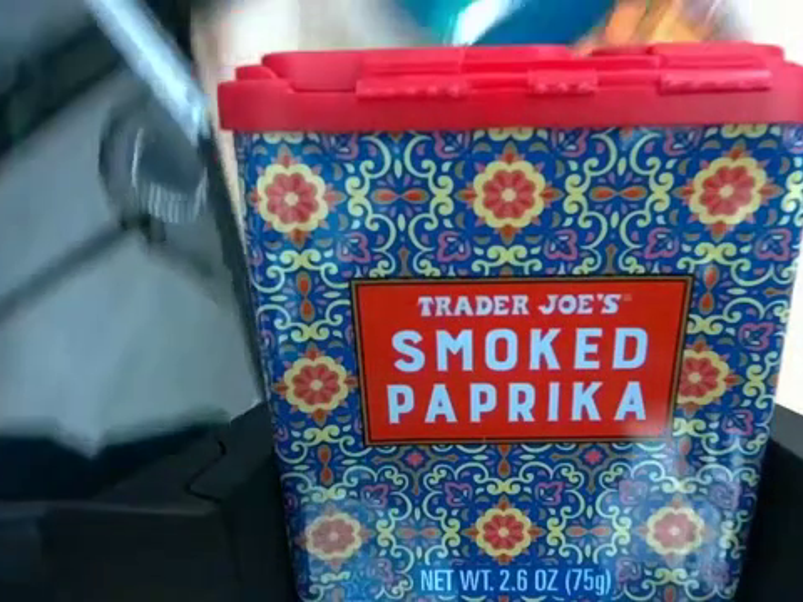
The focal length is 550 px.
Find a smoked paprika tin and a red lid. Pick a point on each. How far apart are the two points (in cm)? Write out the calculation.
Smoked paprika tin: pixel (527, 214), depth ≈ 5.9 cm
Red lid: pixel (720, 82), depth ≈ 5.4 cm
Offset across the image ≈ 2.3 cm
Depth offset = 5.9 - 5.4 = 0.5 cm
Total distance = sqrt(offset across the image^2 + depth offset^2) = sqrt(2.3^2 + 0.5^2) = 2.4 cm
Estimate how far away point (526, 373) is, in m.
0.07
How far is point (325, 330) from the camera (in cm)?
6.4
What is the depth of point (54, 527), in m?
0.04
